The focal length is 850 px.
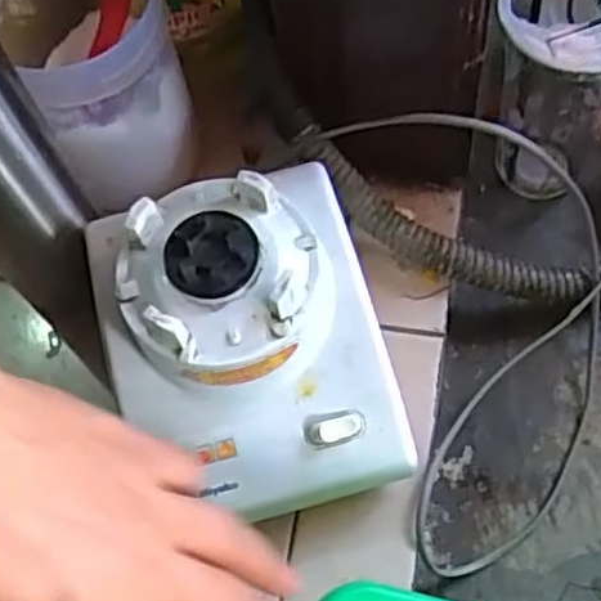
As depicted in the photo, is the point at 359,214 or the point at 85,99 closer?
the point at 85,99

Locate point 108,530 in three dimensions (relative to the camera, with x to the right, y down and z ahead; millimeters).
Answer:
(-52, 62, 227)

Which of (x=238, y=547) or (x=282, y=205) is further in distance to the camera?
(x=282, y=205)

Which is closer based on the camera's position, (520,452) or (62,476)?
(62,476)

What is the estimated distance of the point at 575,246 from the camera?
1.883ft

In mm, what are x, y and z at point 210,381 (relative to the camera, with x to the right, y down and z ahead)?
(-45, 41, 423)

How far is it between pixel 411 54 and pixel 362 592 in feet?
0.929

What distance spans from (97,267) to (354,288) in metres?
0.142

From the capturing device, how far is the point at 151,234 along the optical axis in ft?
1.415

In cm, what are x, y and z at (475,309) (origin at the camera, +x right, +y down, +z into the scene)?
(11.6, 0.6, 56.0)

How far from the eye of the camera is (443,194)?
0.557 meters

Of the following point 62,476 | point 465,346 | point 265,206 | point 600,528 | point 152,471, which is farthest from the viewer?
point 465,346

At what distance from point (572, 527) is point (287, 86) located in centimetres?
31.0

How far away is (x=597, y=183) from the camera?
1.884 ft

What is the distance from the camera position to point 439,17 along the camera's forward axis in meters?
0.446

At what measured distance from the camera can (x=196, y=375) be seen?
1.388 feet

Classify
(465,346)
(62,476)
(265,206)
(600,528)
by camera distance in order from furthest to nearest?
(465,346)
(600,528)
(265,206)
(62,476)

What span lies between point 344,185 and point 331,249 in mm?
84

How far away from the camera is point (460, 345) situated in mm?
548

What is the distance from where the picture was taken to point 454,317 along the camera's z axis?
56.4 cm

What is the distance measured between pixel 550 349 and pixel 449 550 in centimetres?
14.6

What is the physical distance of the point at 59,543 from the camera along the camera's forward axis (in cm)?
21.7

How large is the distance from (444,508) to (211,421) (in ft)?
0.530
